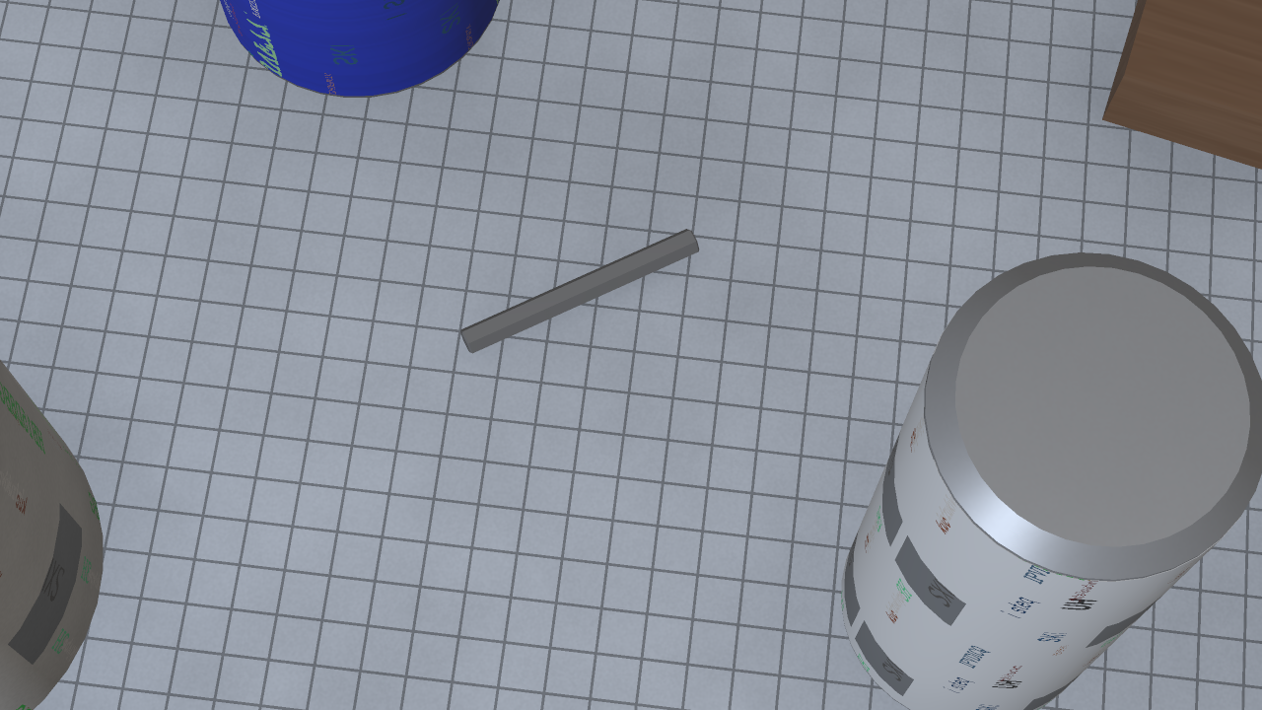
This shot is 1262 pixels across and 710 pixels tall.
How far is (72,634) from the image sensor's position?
0.439 meters

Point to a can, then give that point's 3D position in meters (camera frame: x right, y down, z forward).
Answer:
[1050, 481], at (0.063, 0.019, 0.328)

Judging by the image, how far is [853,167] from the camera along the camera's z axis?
49.2 cm

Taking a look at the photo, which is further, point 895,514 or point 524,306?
point 524,306

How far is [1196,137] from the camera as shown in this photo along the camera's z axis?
1.606 feet

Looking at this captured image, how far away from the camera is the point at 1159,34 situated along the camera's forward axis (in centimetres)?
47.9

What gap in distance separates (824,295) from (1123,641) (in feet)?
0.322

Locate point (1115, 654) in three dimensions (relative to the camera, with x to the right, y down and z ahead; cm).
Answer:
(10.1, 6.2, 45.5)

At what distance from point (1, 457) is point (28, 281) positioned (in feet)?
0.368

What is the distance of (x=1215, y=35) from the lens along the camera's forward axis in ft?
1.570

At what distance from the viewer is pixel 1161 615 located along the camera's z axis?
18.03 inches

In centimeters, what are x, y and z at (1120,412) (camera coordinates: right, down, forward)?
(7.4, 0.9, 33.1)

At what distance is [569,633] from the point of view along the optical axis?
0.455 meters

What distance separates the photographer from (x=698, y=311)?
480mm

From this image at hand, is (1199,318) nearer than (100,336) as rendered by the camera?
Yes

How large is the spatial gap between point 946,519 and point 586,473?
0.139 metres

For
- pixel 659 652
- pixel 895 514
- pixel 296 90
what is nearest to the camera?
pixel 895 514

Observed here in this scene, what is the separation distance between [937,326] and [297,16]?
0.153 meters
